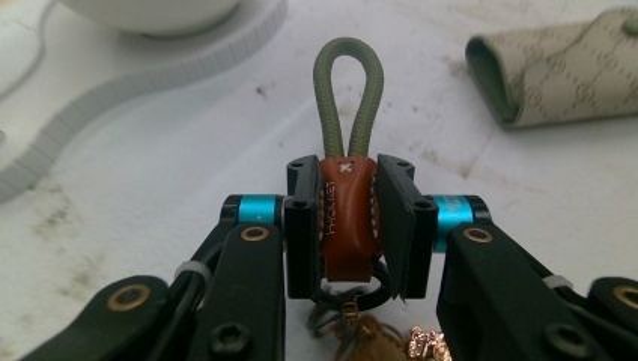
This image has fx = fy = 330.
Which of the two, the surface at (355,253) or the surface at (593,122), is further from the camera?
the surface at (593,122)
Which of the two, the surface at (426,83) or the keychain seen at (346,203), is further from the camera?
the surface at (426,83)
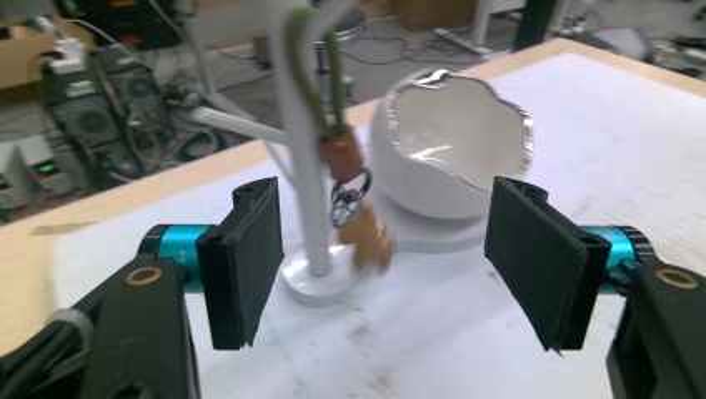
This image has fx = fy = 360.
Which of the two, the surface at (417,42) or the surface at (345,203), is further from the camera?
the surface at (417,42)
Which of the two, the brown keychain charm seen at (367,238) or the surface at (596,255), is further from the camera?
the brown keychain charm seen at (367,238)
